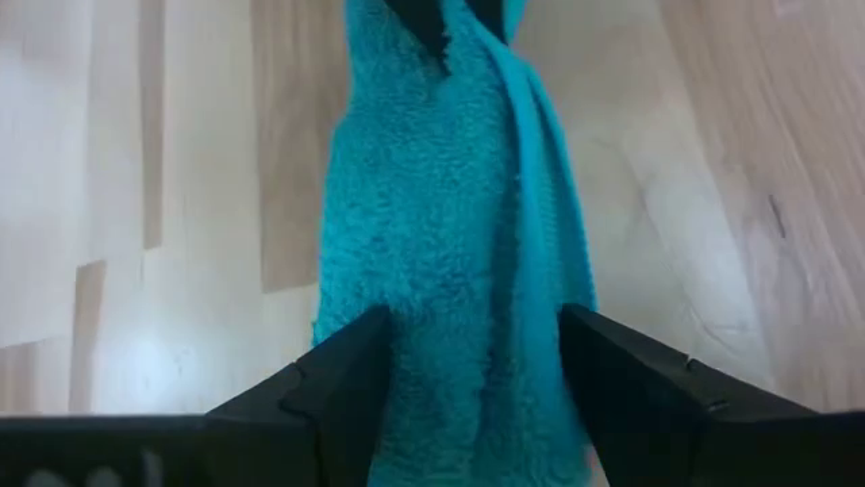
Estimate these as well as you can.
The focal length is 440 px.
Q1. What's the fingertip-to-target distance if the target is the blue towel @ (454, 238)?
A1. 0.021 m

